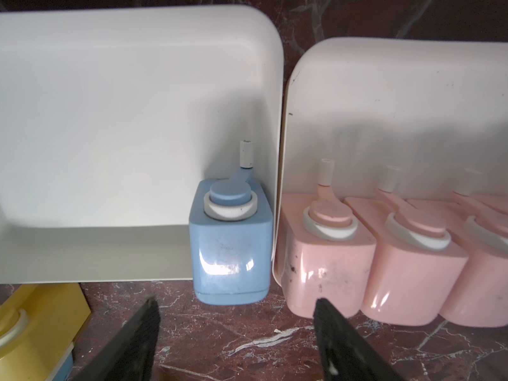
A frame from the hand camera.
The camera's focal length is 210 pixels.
Euclidean distance to the pink sharpeners near (325,257) from fingertips	7 cm.
Euclidean distance to the blue sharpener near (230,253) from fingertips	4 cm.
